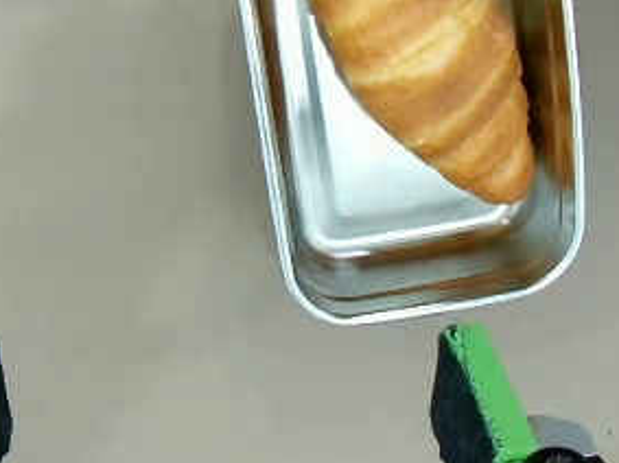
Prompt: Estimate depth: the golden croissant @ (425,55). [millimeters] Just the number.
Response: 296

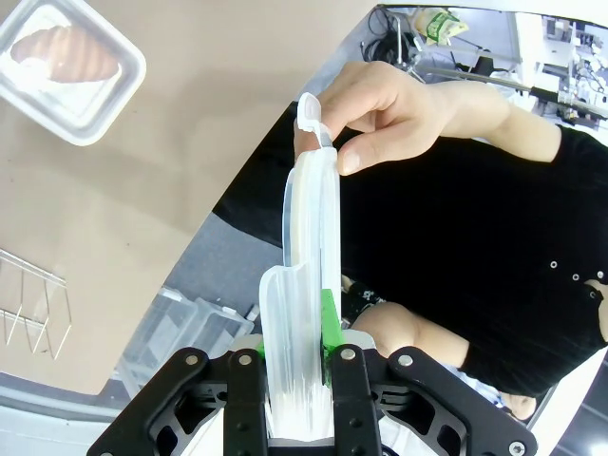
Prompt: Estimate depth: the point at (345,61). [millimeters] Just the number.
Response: 1751

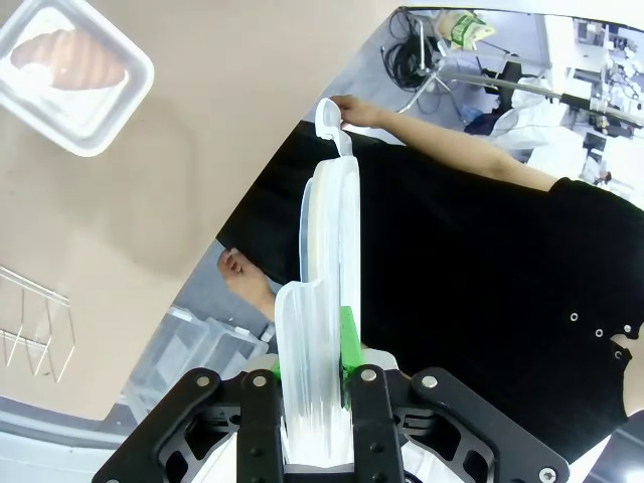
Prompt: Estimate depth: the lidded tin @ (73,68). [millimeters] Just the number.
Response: 294

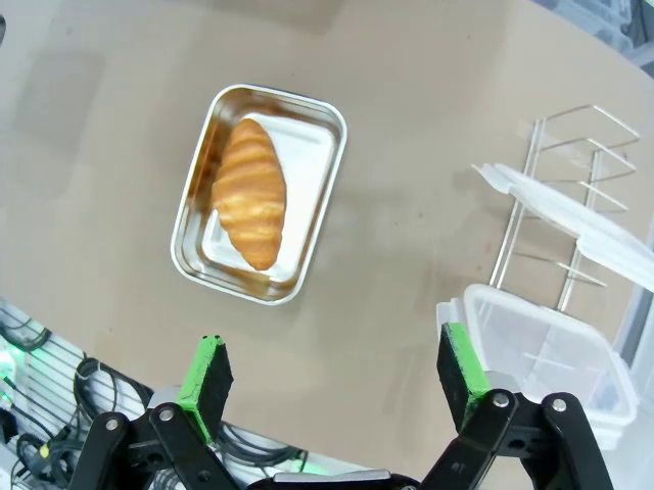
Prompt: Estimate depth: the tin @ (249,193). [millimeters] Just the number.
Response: 324

